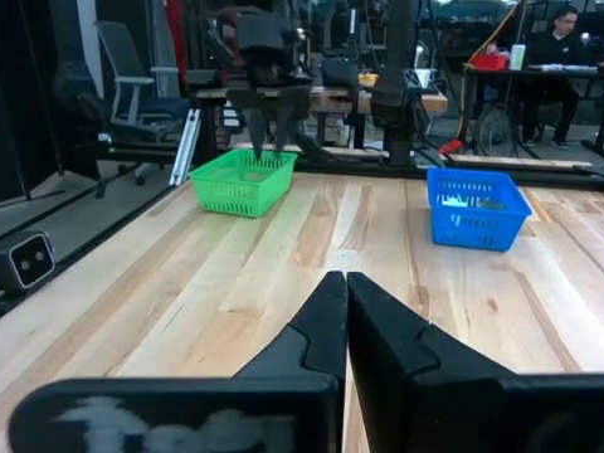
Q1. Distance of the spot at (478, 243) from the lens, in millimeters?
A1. 488mm

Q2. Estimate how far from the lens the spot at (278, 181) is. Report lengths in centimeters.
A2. 62.3cm

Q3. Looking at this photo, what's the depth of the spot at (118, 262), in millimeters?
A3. 464mm

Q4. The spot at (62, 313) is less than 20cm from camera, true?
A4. nope

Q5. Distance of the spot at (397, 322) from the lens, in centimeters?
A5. 7.4cm

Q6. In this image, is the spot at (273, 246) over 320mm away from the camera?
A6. yep

